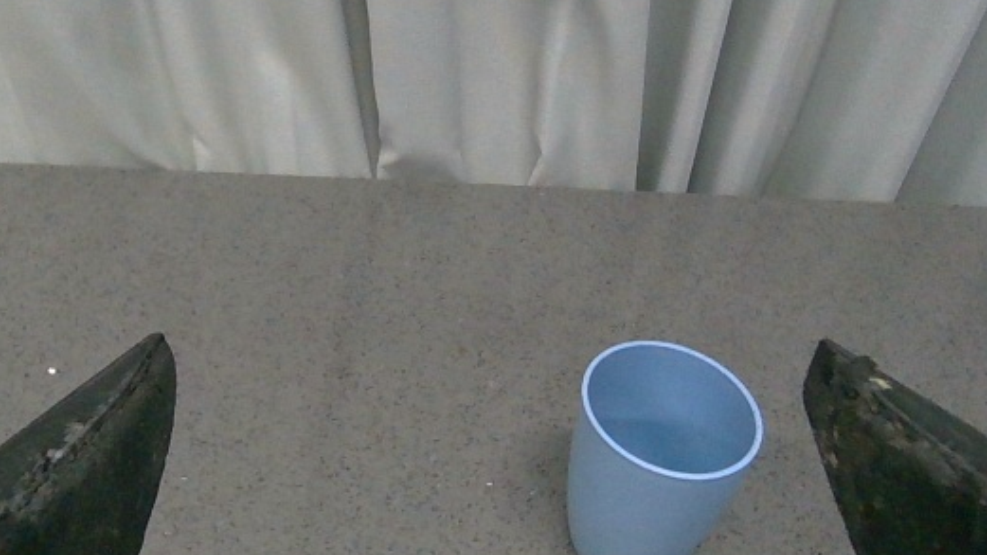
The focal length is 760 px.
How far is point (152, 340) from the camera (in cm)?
9.5
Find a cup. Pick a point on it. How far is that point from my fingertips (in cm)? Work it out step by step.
Where the fingertips would meet: pixel (492, 362), depth ≈ 10.2 cm
Cup: pixel (667, 440), depth ≈ 37.6 cm
Ahead = object depth − fingertip depth = 37.6 − 10.2 = 27.4 cm
Right of the fingertips ≈ 11.5 cm
Down from the fingertips ≈ 8.9 cm
Distance = √(ahead² + right² + down²) = √(27.4² + 11.5² + 8.9²) = 31.0 cm
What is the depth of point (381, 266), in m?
0.58
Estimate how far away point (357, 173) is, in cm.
67.3
